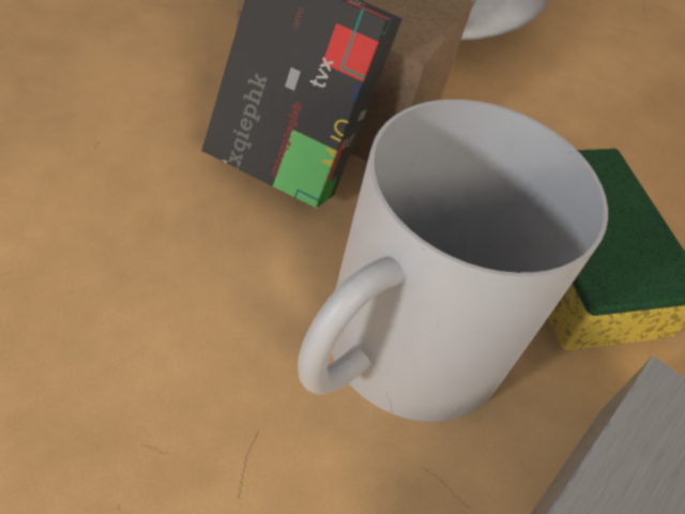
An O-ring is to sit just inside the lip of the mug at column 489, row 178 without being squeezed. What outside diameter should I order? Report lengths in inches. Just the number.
3
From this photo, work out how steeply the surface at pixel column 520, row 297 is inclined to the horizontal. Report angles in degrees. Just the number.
90
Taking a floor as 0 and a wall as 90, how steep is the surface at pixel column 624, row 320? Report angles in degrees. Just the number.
88
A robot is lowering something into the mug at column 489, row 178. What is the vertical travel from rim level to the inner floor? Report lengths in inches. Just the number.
4
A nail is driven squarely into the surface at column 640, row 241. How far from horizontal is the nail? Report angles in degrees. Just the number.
90
